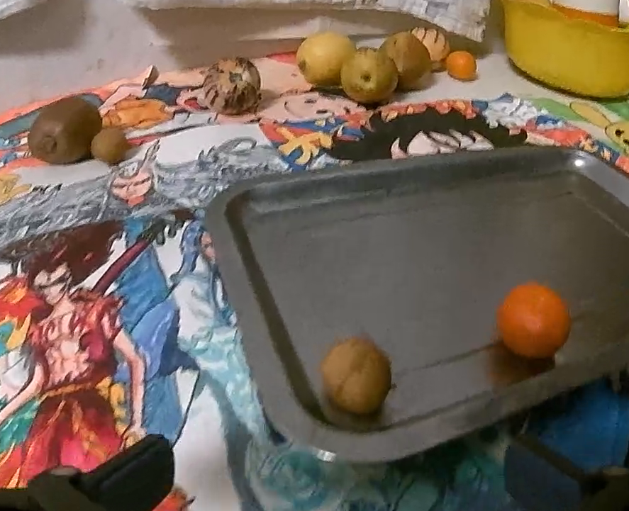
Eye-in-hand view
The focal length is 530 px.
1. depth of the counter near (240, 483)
7.1 inches
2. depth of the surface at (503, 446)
7.2 inches
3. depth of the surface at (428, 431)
7.0 inches
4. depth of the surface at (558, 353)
8.9 inches
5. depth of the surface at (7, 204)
12.4 inches
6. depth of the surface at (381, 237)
11.7 inches
